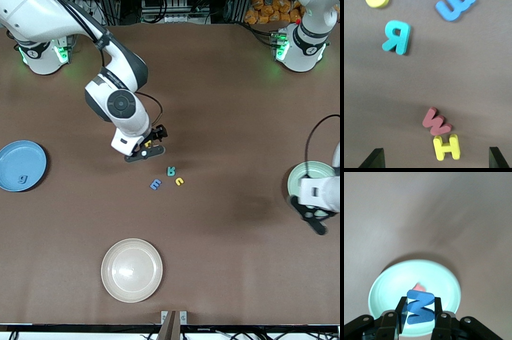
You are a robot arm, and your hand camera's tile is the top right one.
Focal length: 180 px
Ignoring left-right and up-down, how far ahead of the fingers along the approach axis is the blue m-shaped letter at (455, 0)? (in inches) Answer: 1.1 in
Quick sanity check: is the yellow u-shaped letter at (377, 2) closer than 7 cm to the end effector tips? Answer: no
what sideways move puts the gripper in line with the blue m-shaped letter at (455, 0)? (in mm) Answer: 18 mm right
